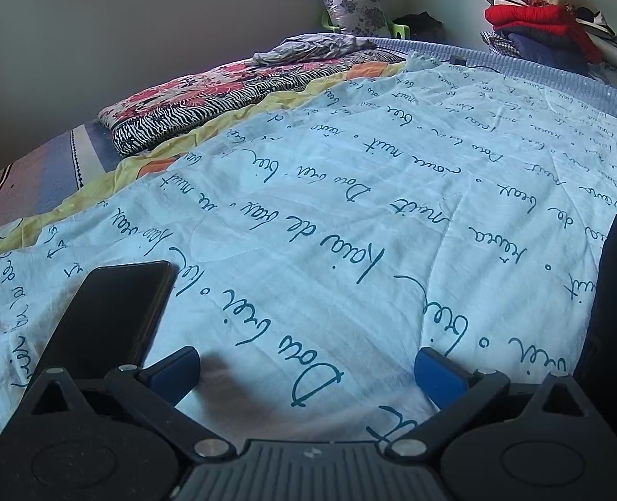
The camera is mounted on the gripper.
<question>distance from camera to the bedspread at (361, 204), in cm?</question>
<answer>23.7 centimeters.</answer>
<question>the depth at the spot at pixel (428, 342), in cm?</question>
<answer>14.5 centimeters.</answer>
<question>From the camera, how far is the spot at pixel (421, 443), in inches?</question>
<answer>2.3 inches.</answer>
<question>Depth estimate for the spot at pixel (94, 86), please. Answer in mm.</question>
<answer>1344 millimeters.</answer>
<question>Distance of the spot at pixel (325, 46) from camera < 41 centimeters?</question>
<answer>Nope.</answer>
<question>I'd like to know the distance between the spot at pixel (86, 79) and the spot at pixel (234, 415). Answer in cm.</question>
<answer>188.8 centimeters.</answer>
